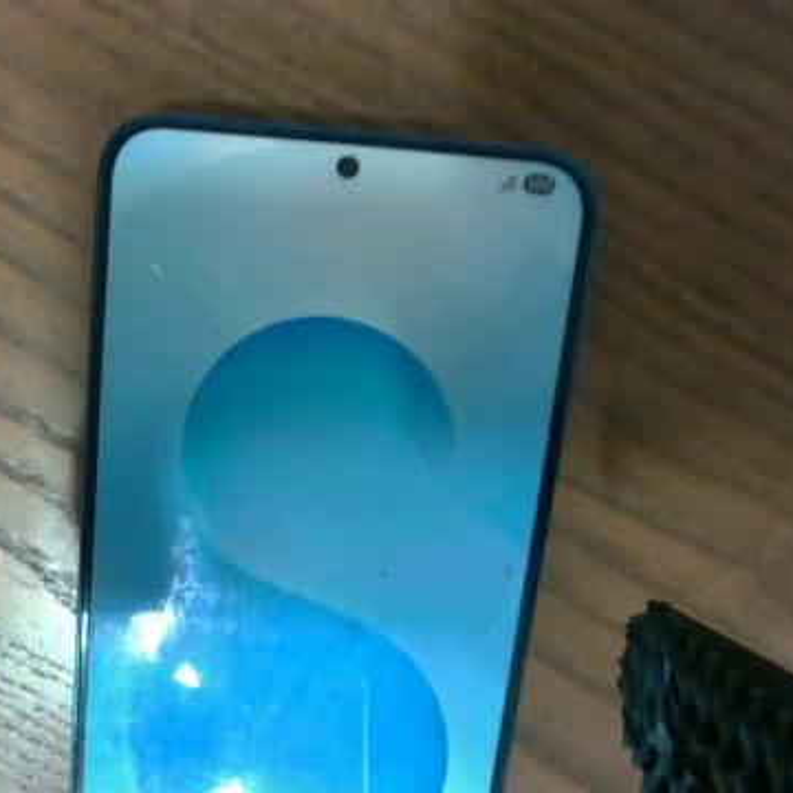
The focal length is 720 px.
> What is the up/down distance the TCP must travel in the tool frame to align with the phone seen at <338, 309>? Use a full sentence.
Relative to where the jaws point in the wrist view, the phone seen at <338, 309> is 3.6 cm up.
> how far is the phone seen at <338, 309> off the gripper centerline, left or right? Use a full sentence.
Taken left-right from the claw, the phone seen at <338, 309> is located 0.7 cm right.
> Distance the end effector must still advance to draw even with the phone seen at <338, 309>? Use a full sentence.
To be level with the phone seen at <338, 309>, the gripper must still advance 3.3 cm.
